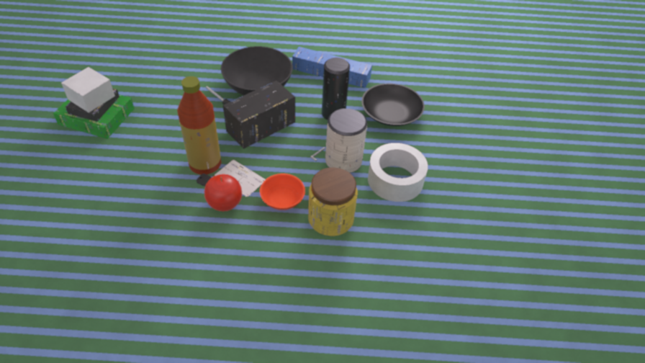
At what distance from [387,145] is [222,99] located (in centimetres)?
38.5

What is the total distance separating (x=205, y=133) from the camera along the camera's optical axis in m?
0.97

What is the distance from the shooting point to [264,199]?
3.244ft

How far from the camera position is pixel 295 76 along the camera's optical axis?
125.9 cm

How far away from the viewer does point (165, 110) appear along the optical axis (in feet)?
3.82

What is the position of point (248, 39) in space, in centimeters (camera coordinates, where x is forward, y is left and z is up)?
(135.0, 18.4, 35.5)

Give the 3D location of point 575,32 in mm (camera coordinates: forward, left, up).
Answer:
(1429, -669, 395)

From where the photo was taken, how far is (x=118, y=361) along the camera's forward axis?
0.80 meters

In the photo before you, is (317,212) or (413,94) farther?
(413,94)

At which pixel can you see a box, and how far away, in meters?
(316, 65), 1.244 meters

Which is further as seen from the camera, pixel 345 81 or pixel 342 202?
pixel 345 81

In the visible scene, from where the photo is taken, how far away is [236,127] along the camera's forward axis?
1073mm

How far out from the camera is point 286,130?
1140 mm

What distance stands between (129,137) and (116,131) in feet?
0.12

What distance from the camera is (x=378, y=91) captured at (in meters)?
1.21

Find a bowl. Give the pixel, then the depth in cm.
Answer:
(282, 191), 102.2 cm

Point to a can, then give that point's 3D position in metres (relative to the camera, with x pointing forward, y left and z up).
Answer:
(345, 140), at (0.991, -0.043, 0.076)

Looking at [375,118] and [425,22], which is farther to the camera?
[425,22]

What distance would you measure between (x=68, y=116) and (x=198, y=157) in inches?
12.10

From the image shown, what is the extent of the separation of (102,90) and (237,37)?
39.9 centimetres
